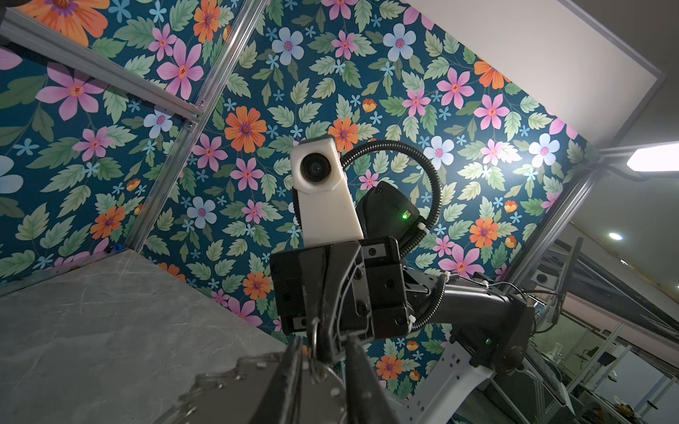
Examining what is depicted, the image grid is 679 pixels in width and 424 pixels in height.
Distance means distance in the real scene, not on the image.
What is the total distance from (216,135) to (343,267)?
0.659m

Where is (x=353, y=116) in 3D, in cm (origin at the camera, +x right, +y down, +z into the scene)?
(7.7, -26.2, 67.3)

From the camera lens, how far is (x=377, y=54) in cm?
65.3

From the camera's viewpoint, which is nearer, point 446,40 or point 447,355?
point 447,355

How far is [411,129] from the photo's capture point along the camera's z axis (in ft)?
2.227

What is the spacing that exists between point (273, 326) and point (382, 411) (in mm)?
780

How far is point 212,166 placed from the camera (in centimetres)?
68.8

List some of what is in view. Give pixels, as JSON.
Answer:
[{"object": "silver ring", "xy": [314, 341]}]

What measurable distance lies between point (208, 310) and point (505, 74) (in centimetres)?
102.8

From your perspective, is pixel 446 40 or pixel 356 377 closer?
pixel 356 377

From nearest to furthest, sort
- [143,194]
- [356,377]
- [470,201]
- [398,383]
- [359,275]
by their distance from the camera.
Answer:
[356,377], [359,275], [143,194], [470,201], [398,383]

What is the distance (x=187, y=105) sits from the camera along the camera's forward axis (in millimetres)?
573

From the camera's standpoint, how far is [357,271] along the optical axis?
16.6 centimetres

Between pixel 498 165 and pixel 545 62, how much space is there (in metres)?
0.294

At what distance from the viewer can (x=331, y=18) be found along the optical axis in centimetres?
64.1

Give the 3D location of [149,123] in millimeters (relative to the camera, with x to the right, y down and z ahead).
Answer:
(-400, -193, 538)

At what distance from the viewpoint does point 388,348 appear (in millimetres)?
774

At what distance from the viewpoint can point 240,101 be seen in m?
0.666
